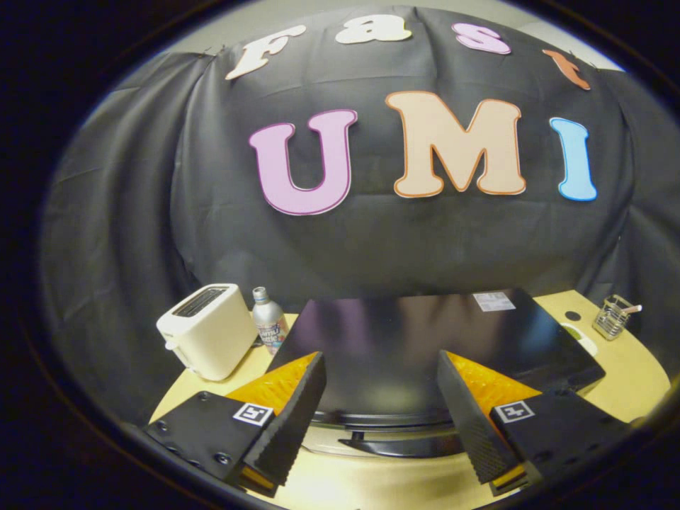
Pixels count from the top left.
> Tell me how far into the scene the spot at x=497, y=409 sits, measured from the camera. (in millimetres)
The camera is 52 millimetres from the spot at x=497, y=409.
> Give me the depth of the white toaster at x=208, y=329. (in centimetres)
The camera is 36.2 centimetres from the white toaster at x=208, y=329.
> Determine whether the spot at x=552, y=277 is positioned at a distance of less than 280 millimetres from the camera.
no
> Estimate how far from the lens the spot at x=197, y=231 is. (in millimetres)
655 millimetres from the camera.
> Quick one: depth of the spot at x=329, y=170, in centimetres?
It's roughly 52.6 centimetres from the lens.
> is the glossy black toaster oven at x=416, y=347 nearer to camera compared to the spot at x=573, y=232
yes
